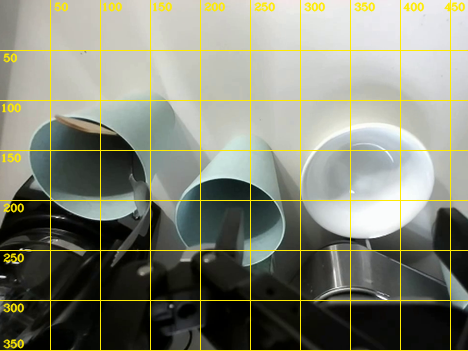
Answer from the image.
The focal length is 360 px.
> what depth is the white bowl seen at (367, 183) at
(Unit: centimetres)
40.0
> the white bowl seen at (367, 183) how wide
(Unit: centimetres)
13.5
